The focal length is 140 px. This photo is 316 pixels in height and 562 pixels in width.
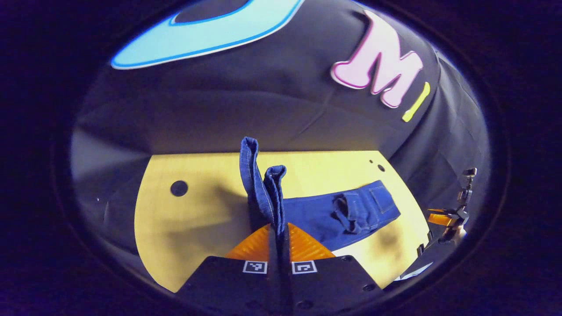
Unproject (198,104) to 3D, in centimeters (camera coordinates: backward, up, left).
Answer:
(-21.2, 12.1, 15.4)

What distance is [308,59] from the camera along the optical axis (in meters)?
0.171

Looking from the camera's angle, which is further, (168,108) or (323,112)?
(323,112)

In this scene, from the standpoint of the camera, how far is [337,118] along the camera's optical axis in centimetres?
32.8

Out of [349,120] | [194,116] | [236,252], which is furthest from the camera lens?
[349,120]

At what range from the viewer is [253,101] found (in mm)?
243

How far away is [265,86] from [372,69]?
0.226 metres

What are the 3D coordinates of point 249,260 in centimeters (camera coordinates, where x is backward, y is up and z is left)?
(-6.8, -7.4, 2.0)

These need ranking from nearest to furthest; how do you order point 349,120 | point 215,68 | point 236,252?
1. point 236,252
2. point 215,68
3. point 349,120

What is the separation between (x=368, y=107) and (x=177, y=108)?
1.470 ft

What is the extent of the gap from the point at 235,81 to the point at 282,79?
0.266 ft

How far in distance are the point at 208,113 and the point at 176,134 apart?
4.69 inches

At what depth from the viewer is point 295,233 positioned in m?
0.112

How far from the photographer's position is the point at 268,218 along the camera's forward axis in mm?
135

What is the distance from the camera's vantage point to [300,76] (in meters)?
0.205

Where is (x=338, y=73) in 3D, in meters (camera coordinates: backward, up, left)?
(-0.199, 0.186, -0.110)

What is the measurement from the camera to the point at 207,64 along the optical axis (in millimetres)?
144

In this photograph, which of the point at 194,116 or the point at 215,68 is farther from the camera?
the point at 194,116

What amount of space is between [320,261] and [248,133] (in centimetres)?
32.7

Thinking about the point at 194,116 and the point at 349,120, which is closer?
the point at 194,116

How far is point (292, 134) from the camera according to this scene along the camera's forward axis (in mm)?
364

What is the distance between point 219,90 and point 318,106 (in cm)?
20.8

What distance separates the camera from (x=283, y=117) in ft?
0.995
